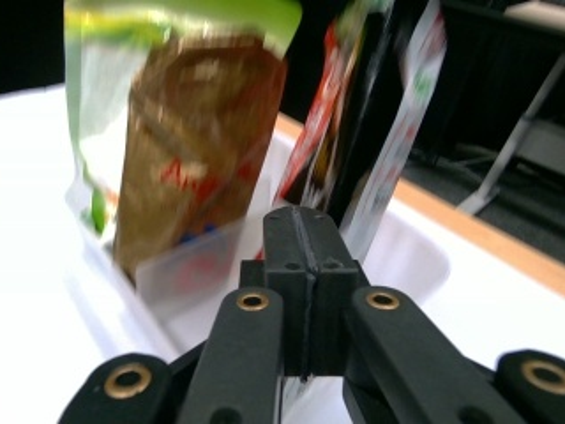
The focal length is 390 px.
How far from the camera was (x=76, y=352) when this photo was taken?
0.231 m

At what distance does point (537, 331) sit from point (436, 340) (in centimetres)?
30.6

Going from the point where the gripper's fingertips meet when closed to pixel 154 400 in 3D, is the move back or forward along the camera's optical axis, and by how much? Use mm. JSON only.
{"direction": "back", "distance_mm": 62}

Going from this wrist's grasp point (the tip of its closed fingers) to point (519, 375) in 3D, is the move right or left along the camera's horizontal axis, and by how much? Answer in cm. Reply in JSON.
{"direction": "right", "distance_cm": 3.1}

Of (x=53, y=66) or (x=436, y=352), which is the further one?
(x=53, y=66)

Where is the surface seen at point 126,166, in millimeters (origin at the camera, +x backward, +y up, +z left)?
(-200, 24, 83)

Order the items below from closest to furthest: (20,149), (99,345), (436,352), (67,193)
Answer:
(436,352), (99,345), (67,193), (20,149)

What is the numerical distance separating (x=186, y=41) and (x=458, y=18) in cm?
97.8

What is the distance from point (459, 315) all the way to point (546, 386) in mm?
274

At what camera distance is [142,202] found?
202 millimetres

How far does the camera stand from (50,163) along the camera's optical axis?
371mm

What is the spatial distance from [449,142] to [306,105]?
30.88 inches

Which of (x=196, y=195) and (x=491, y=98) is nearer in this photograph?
(x=196, y=195)

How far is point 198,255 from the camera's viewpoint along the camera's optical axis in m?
0.238

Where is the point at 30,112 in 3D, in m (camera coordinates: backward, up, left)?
(-0.438, 0.119, 0.299)

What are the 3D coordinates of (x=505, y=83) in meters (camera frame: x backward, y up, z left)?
(-1.793, 0.584, -1.015)

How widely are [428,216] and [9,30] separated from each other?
1.175m

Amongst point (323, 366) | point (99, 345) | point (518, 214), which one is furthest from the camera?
point (518, 214)

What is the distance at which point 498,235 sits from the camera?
420 millimetres

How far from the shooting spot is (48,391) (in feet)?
0.694

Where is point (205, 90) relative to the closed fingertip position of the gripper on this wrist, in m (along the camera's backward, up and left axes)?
(-0.071, 0.065, 0.040)

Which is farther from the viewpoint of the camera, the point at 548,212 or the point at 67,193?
the point at 548,212

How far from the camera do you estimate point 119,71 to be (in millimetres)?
251

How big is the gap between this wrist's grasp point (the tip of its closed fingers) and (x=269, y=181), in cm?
18.7

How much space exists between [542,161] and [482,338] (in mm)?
1492

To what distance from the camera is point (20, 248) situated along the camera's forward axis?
285 mm

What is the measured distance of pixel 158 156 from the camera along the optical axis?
7.58 inches
